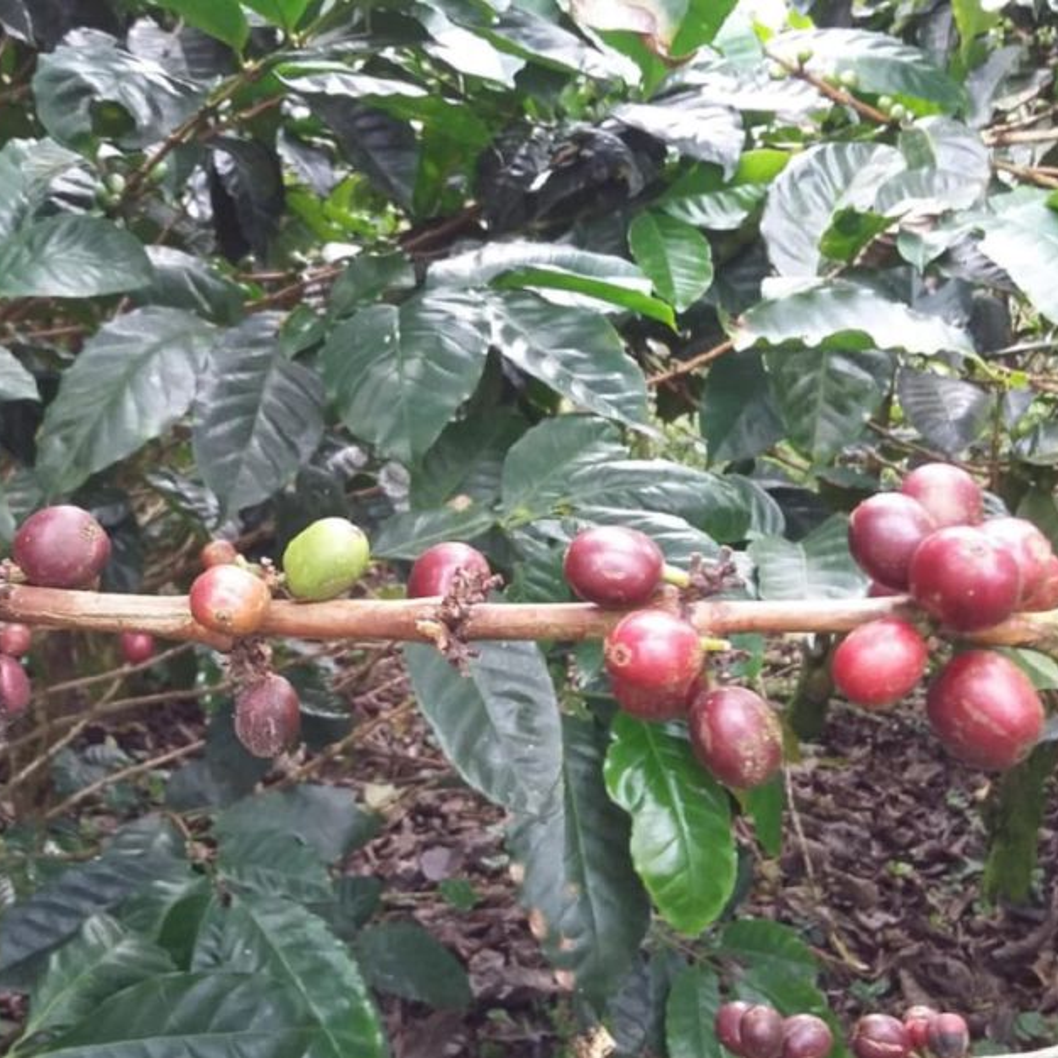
[request] Can you tell how far the cluster of coffee cherries at (960, 598) is from the camera in cm? Format: JSON
[reply] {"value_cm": 19.7}
[request] Give an estimate of the distance between pixel (870, 647) and the cluster of coffee cherries at (960, 598). Answer in cm. Format: JSON
[reply] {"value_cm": 1.1}
[request] Estimate the distance from the camera to the ripe red cherry at (986, 710). Answer in cm. Format: JSON
[reply] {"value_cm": 20.3}
